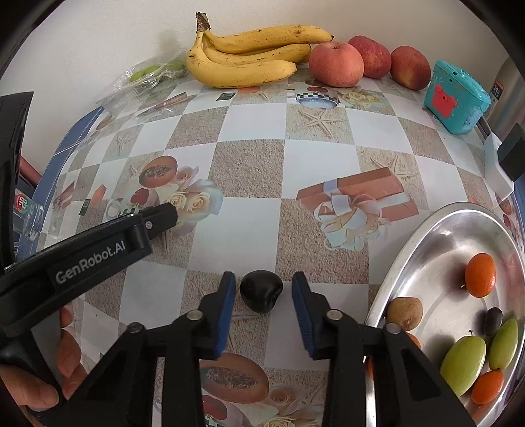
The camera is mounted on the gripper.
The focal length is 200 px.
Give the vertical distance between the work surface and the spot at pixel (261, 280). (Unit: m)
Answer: 0.018
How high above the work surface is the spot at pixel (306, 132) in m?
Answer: 0.000
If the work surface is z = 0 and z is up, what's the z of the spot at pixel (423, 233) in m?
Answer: 0.032
